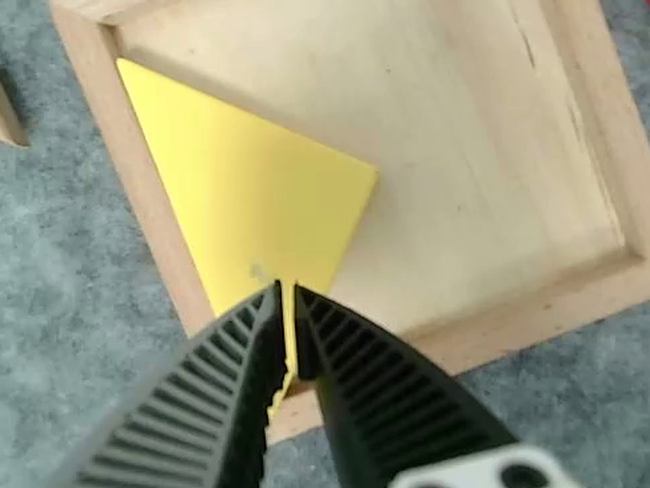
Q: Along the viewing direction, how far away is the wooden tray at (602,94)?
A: about 139 millimetres
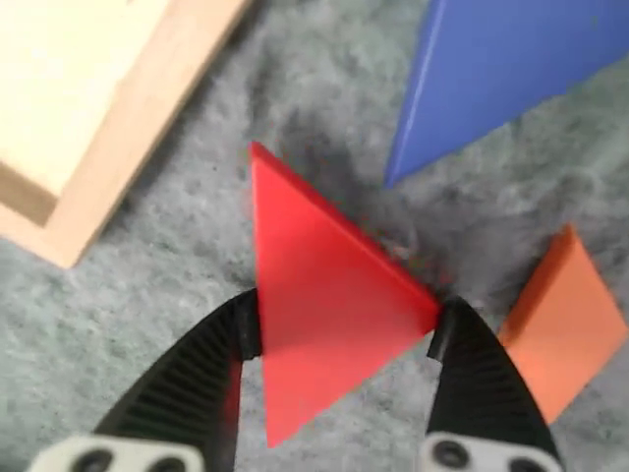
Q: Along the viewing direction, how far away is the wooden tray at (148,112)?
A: about 84 millimetres
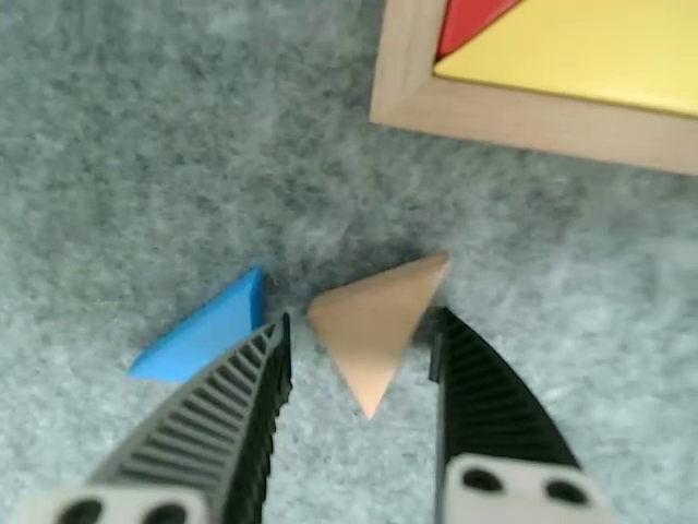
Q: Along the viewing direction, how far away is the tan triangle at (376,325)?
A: about 113 millimetres
